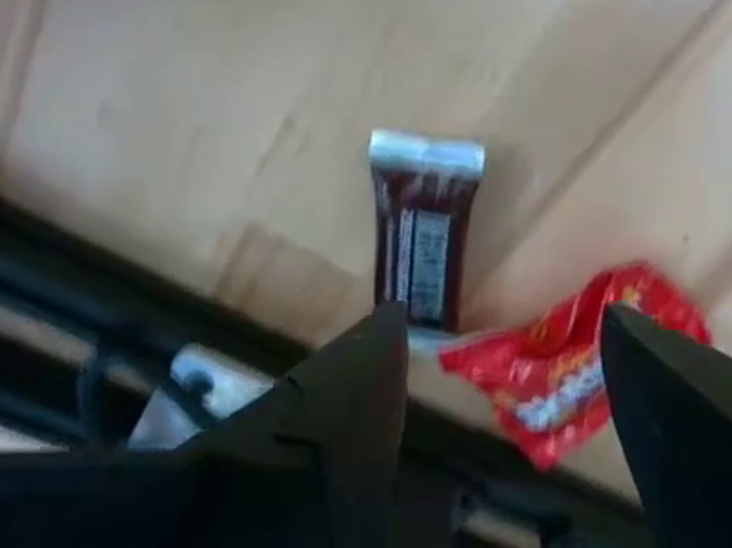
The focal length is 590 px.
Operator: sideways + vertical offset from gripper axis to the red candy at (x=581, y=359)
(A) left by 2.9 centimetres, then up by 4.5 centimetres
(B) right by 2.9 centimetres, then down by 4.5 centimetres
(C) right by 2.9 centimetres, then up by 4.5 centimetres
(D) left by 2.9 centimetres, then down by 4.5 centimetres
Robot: B
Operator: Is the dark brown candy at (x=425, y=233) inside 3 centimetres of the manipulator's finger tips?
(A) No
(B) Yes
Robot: A
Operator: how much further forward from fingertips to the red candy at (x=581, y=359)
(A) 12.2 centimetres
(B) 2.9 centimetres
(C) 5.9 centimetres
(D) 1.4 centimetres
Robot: C
